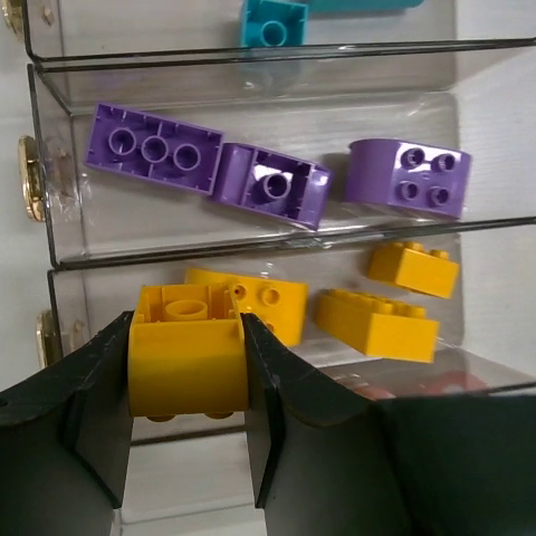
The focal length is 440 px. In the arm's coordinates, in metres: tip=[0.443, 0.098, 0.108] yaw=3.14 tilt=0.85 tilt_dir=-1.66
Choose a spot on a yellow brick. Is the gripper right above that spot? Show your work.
Yellow brick: pixel (379, 326)
Where the gripper would land: (188, 321)
Offset right in the picture ≈ 0.085 m
Offset up in the picture ≈ -0.009 m
Picture right, in the arm's axes = (cos(yaw), sin(yaw)) = (cos(3.14), sin(3.14)) = (-1.000, 0.002)
Picture up, in the arm's axes = (-sin(yaw), cos(yaw)) = (-0.002, -1.000)
Move = offset right * picture right + offset up * picture up = 0.085 * (-1.000, 0.002) + (-0.009) * (-0.002, -1.000) = (-0.085, 0.009) m
New position = tip + move = (0.443, 0.098) + (-0.085, 0.009) = (0.358, 0.107) m
Distance to move = sqrt((-0.085)^2 + 0.009^2) = 0.085 m
Lined up (within 0.02 m)? 0.085 >= 0.02, so no
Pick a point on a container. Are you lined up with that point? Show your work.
Container: pixel (303, 108)
Where the gripper would land: (188, 321)
Offset right in the picture ≈ 0.071 m
Offset up in the picture ≈ 0.104 m
Picture right, in the arm's axes = (cos(yaw), sin(yaw)) = (cos(3.14), sin(3.14)) = (-1.000, 0.002)
Picture up, in the arm's axes = (-sin(yaw), cos(yaw)) = (-0.002, -1.000)
Move = offset right * picture right + offset up * picture up = 0.071 * (-1.000, 0.002) + 0.104 * (-0.002, -1.000) = (-0.071, -0.104) m
New position = tip + move = (0.443, 0.098) + (-0.071, -0.104) = (0.372, -0.006) m
Distance to move = sqrt((-0.071)^2 + (-0.104)^2) = 0.126 m
Lined up (within 0.02 m)? 0.126 >= 0.02, so no
